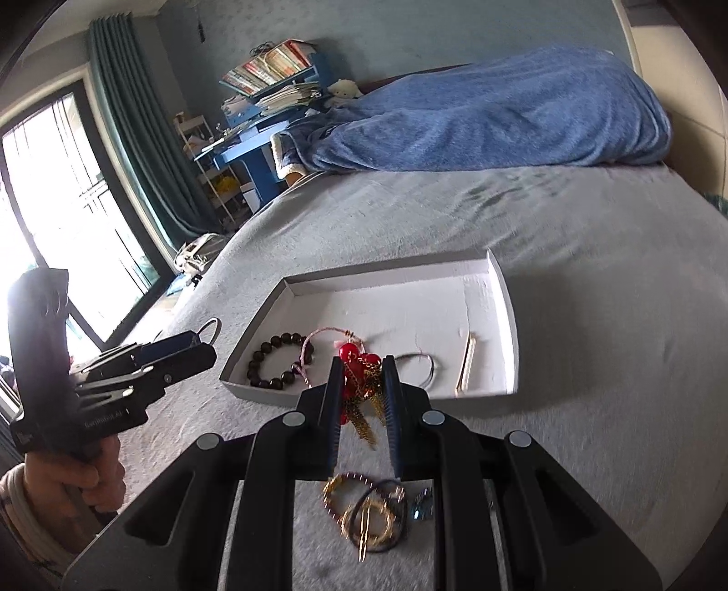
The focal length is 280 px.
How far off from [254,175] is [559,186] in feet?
5.891

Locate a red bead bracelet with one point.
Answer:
(357, 364)

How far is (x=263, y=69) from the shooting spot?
1.156 metres

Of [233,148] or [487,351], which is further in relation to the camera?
[233,148]

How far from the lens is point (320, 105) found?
124.2cm

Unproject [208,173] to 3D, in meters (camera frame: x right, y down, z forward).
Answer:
(-1.156, -0.948, 1.754)

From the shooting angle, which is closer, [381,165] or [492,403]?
[492,403]

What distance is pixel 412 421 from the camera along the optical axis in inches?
2.95

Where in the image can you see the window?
(59, 218)

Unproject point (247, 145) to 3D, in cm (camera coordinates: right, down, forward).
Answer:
(-63.3, -85.9, 131.2)

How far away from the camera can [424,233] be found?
1.446ft

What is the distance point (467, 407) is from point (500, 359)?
2.54 inches

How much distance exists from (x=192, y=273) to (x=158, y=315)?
404 mm

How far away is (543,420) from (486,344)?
0.093 metres

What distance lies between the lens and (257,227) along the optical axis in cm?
67.0

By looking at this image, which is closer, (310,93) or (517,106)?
(517,106)

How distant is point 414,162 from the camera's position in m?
0.771

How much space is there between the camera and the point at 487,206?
0.451 meters

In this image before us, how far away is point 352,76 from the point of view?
1.252 meters
